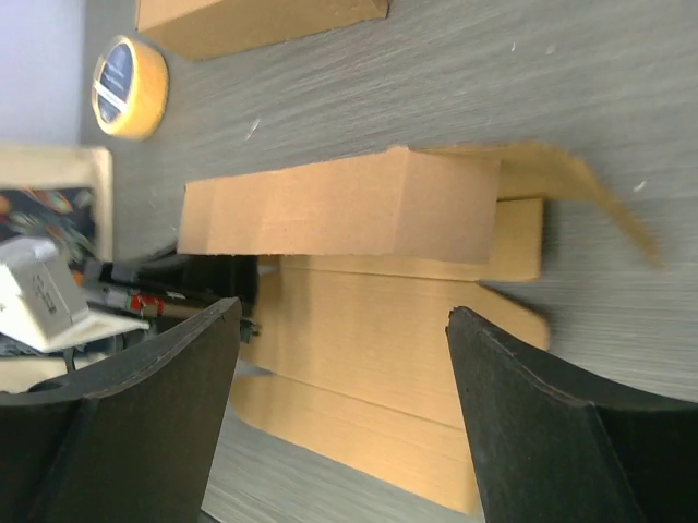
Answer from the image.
From the wrist camera's view, on which side of the gripper, left or right, could another object sit while sharing the tape roll's side?
Answer: left
Which edge of the image, left or right, is the tape roll closer to than the gripper is?
Answer: left
